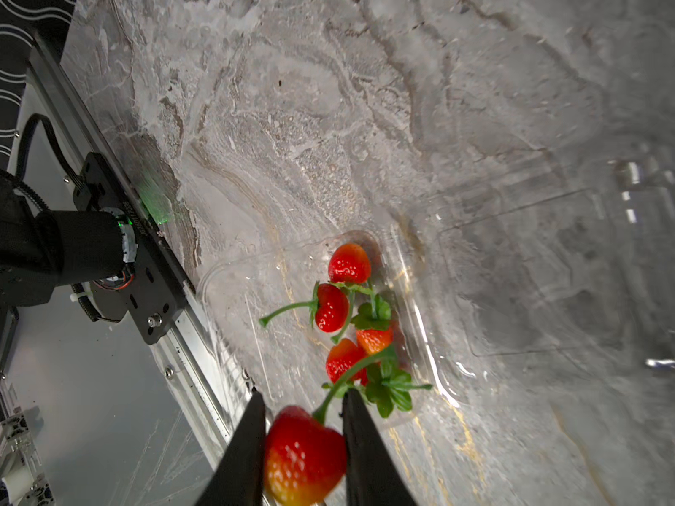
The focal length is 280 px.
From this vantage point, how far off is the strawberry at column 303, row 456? 73mm.
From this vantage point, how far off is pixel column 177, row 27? 227mm.
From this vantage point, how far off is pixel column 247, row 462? 65mm.
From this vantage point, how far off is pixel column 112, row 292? 280mm.
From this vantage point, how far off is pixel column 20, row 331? 411mm.
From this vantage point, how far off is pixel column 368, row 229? 177mm.
